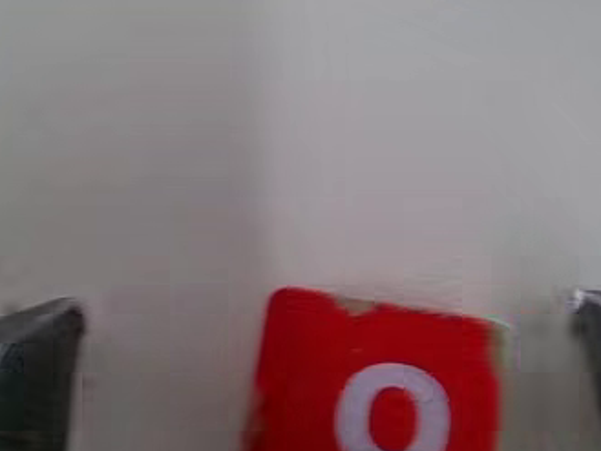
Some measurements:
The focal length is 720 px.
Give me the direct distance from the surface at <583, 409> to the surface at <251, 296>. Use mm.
49
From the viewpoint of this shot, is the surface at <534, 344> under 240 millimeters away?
Yes
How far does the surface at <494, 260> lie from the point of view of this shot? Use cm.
11.1
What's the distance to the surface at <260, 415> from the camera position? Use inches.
3.5
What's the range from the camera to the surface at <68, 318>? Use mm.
85
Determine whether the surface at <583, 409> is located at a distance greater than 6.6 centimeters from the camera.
Yes
